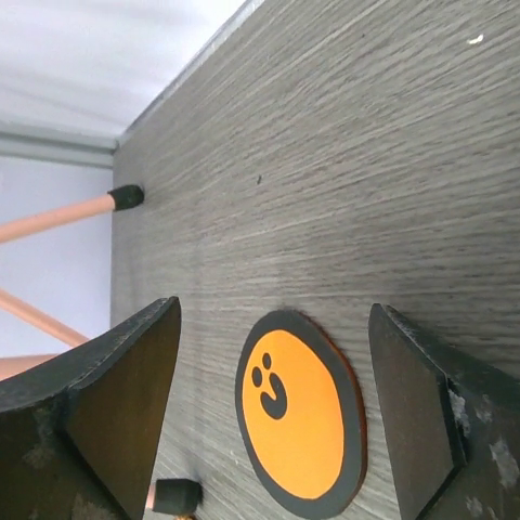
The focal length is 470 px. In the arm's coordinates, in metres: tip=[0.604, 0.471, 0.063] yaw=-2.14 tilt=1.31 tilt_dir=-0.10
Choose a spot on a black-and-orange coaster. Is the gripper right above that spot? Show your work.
Black-and-orange coaster: pixel (300, 412)
Where the gripper would land: (349, 317)
Error right in the picture ≈ -0.031 m
Error up in the picture ≈ -0.037 m
Picture right, in the arm's axes = (cos(yaw), sin(yaw)) = (cos(-2.14), sin(-2.14)) = (-0.539, -0.842)
Picture up, in the arm's axes = (-sin(yaw), cos(yaw)) = (0.842, -0.539)
Move = error right · picture right + error up · picture up = -0.031 · (-0.539, -0.842) + (-0.037) · (0.842, -0.539) = (-0.014, 0.046) m
Target = tip + move = (0.604, 0.471) + (-0.014, 0.046) = (0.590, 0.517) m
Distance to move = √((-0.014)² + 0.046²) = 0.048 m
Lined up (within 0.02 m)? 0.048 ≥ 0.02, so no
